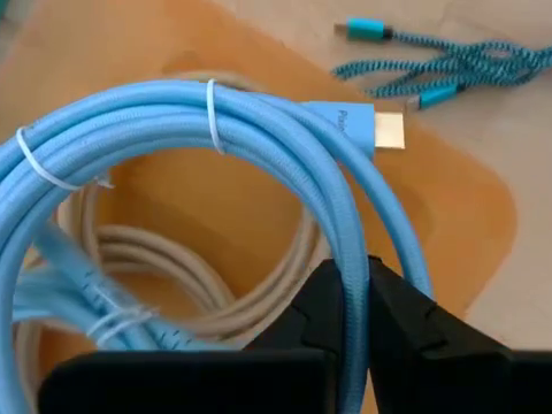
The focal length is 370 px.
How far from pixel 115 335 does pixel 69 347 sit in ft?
0.341

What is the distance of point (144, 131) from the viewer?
0.107 m

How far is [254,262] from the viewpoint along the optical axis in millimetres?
199

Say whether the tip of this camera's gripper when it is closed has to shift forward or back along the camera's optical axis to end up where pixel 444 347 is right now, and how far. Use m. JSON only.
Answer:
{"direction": "back", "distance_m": 0.053}

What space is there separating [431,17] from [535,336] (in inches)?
6.83

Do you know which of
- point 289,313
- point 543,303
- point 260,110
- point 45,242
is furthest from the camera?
point 543,303

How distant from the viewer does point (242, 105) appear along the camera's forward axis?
101 millimetres

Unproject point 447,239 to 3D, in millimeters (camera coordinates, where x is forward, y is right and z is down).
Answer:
(183, 89, 17)

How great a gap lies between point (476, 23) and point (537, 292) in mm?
142

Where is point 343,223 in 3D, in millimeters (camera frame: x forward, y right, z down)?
(93, 17, 4)

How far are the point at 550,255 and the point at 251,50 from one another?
0.191 metres

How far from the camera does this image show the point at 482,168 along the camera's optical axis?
18.1 cm

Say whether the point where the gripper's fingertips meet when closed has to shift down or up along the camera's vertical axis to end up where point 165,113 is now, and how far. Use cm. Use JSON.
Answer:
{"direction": "up", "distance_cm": 4.5}

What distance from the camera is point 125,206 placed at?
0.214 metres

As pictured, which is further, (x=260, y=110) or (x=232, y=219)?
(x=232, y=219)

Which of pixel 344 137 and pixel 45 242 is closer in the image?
pixel 344 137

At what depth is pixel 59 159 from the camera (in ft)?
0.362

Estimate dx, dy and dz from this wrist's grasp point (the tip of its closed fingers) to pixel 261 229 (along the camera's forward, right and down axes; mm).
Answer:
(91, -28, -7)

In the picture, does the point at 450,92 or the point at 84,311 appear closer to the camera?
the point at 84,311

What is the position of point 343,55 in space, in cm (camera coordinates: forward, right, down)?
(19.5, 3.6, -8.1)

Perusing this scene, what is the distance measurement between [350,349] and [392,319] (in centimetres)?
2.2

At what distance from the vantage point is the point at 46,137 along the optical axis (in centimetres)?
11.3

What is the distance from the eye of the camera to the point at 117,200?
0.706ft

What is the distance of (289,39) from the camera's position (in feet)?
0.658

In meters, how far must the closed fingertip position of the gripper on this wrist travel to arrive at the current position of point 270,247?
0.093

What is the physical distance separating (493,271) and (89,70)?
0.248 metres

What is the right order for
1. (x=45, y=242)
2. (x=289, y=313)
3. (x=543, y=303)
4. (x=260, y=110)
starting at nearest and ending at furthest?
(x=289, y=313)
(x=260, y=110)
(x=45, y=242)
(x=543, y=303)
